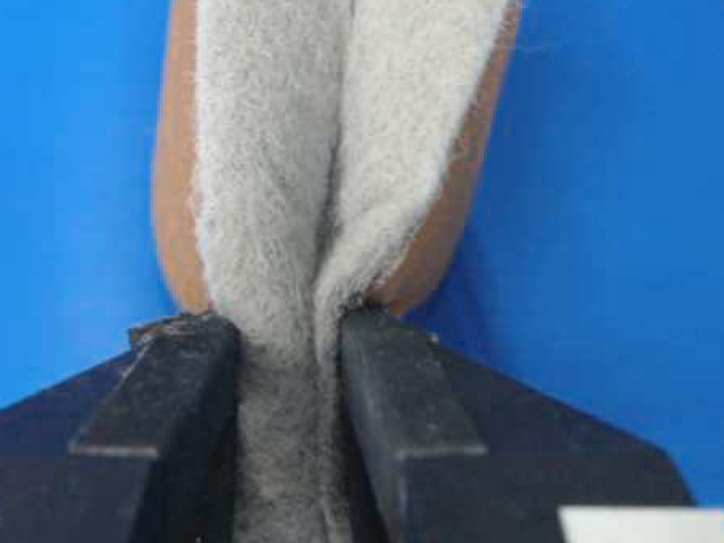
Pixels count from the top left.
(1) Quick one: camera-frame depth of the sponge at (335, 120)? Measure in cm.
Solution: 15.7 centimeters
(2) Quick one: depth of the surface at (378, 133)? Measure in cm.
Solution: 15.6 centimeters
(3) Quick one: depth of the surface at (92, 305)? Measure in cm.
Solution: 16.4 centimeters
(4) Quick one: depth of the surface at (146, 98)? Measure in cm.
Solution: 16.8 centimeters
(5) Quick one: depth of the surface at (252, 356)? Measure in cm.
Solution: 14.5 centimeters
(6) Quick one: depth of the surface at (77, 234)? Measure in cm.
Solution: 16.6 centimeters
